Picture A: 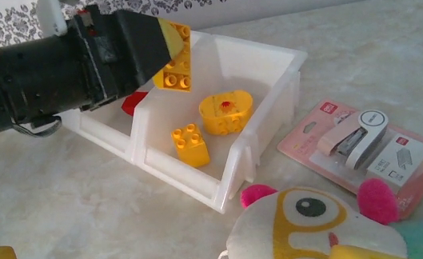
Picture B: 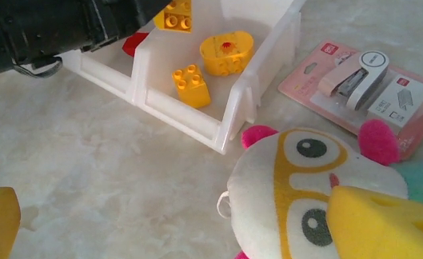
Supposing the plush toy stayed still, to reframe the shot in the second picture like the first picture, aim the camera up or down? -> Up.
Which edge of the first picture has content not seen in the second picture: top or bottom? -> Top.
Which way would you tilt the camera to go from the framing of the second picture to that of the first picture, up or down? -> Up.
